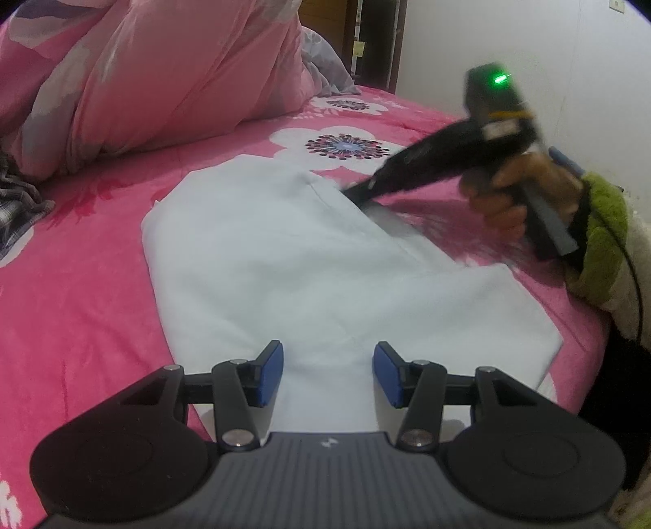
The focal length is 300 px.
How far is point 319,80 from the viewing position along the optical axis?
72.4 centimetres

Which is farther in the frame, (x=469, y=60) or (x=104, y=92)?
(x=469, y=60)

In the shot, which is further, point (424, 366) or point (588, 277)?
point (588, 277)

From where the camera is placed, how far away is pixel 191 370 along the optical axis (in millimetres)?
135

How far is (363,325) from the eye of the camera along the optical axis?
0.172 m

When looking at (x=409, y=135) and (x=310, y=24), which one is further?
(x=310, y=24)

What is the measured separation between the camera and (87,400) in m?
0.125

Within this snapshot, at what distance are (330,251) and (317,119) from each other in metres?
0.475

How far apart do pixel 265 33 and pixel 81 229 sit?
0.393 m

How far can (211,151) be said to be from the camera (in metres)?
0.405

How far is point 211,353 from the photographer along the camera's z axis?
0.142 m

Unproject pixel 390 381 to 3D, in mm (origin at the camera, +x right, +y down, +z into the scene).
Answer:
(24, 39, 113)

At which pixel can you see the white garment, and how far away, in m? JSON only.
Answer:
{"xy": [309, 261], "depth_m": 0.195}

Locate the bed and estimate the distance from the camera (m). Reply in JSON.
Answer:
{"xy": [81, 285], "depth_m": 0.190}

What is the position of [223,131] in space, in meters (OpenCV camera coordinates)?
(-0.182, -0.260, 0.465)

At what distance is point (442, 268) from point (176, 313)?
0.185 meters

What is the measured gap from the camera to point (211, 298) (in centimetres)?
16.4

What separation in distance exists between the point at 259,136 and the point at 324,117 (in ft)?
0.616

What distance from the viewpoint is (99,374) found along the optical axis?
0.139 metres
